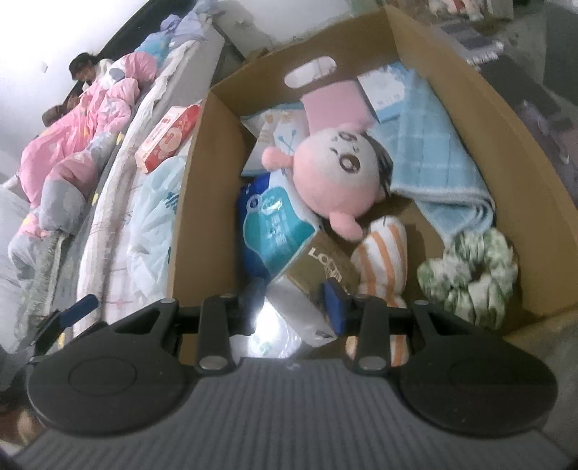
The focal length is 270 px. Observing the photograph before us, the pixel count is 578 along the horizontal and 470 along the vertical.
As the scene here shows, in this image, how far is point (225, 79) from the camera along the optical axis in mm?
333

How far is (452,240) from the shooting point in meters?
0.201

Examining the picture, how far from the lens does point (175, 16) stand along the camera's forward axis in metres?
1.240

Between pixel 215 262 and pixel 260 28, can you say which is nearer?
pixel 215 262

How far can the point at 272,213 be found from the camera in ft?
0.864

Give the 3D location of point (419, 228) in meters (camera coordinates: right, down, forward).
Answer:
(0.118, 0.006, 0.234)

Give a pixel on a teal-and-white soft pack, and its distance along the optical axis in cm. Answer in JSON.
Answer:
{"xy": [278, 224], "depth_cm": 25.4}

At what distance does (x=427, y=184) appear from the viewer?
0.213 metres

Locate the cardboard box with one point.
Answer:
(524, 173)

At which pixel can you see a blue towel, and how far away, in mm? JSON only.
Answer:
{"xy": [433, 144], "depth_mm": 216}

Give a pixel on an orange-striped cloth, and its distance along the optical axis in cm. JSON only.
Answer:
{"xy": [382, 253], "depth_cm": 20.9}

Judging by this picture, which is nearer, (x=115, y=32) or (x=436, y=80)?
(x=436, y=80)

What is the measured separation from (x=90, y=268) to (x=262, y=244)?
1.530 ft

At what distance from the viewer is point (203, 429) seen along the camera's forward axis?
0.036 meters

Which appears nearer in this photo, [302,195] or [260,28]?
[302,195]

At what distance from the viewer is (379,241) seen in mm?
216

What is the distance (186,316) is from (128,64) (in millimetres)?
1306

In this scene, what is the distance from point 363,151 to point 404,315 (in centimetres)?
17.8

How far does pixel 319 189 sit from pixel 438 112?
14.3 centimetres

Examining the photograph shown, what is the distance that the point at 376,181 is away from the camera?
0.765 ft

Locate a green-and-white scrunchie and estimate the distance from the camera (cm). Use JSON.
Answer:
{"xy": [469, 274], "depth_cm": 17.6}

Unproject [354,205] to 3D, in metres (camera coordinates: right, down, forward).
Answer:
(0.054, -0.015, 0.234)

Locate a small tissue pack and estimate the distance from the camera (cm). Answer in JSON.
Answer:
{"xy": [307, 285], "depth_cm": 13.6}
